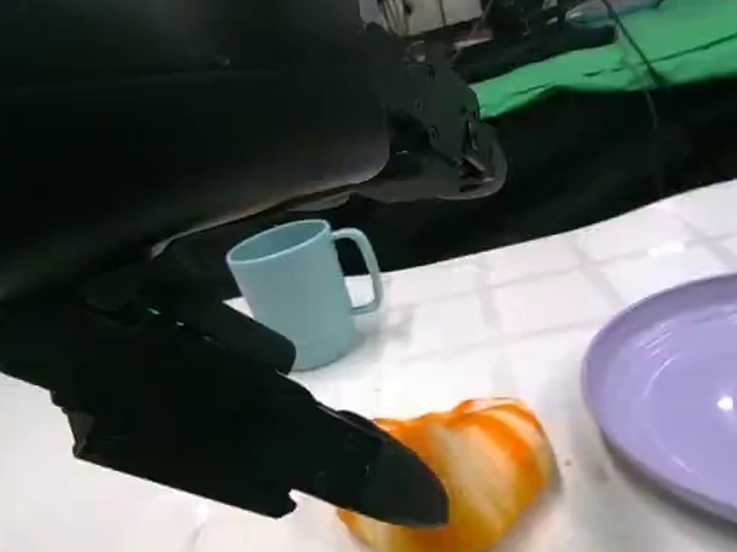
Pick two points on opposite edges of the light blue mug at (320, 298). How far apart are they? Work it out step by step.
Real size ≈ 11.5 cm
Endpoints: (283, 223), (347, 352)
Apparent size = √((347 - 283)² + (352 - 223)²) = 144 px
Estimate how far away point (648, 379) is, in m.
0.305
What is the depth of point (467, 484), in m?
0.235
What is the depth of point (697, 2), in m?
1.077
